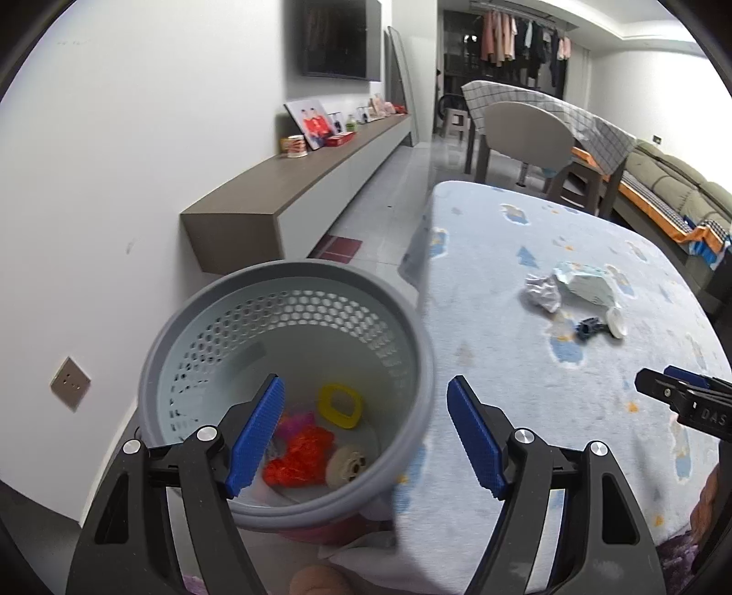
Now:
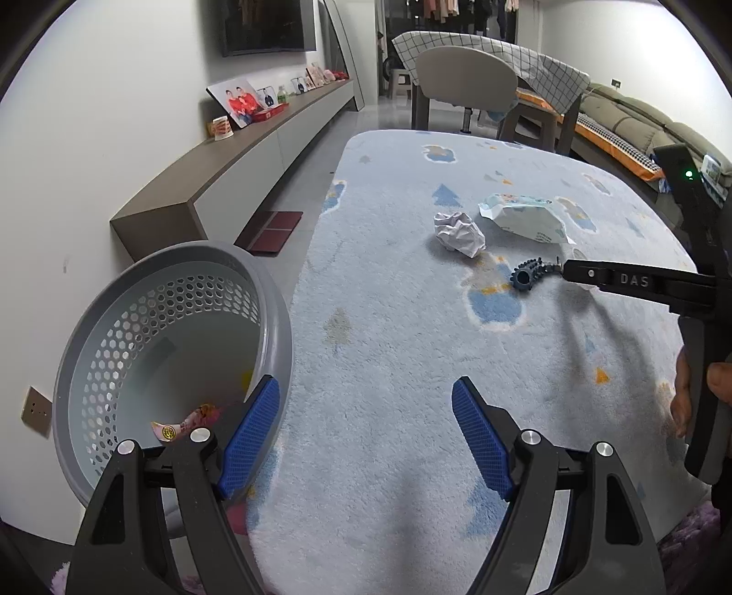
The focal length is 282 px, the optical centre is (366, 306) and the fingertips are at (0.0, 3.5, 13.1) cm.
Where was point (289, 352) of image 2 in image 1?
[436, 369]
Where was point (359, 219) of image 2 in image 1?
[465, 268]
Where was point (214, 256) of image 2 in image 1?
[343, 277]
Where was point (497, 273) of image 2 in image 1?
[567, 325]
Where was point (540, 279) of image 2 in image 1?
[595, 333]
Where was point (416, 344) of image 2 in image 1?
[518, 372]
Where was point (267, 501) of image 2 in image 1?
[418, 486]
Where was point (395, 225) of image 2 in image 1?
[493, 277]
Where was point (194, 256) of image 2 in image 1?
[318, 272]
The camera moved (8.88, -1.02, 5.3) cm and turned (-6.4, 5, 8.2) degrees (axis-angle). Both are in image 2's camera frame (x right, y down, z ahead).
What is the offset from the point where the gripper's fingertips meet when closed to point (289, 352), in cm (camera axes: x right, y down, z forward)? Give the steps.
Match in image 1: (436, 369)
Lens distortion: small
With the camera's turn undone = (436, 369) rotated by (6.4, -5, -8.2) degrees = (415, 327)
Disparity in x = 415 - 289 = 126 px
Pixels from centre = 415 - 366 = 49 px
Depth = (focal length · move right - pixels from centre · move ahead) / disparity = (282 · 8.88 - 49 · 5.3) / 126 = (2504.16 - 259.7) / 126 = 2244.46 / 126 = 17.8 cm
Right of the camera ≈ -5.1 cm
Down from the camera ≈ 3.0 cm
Offset = (right, down, depth) - fingertips = (-5.1, 3.0, 17.8) - (0.0, 3.5, 13.1) = (-5.1, -0.5, 4.7) cm
Between the fingers? no
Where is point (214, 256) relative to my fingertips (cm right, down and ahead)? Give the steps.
Match in image 1: (343, 277)
Lens distortion: too large to triangulate
Depth ≈ 23.0 cm
Right of the camera ≈ -14.1 cm
Down from the camera ≈ -4.6 cm
Offset = (right, down, depth) - fingertips = (-14.1, -4.6, 23.0) - (0.0, 3.5, 13.1) = (-14.1, -8.1, 9.9) cm
Between the fingers? no
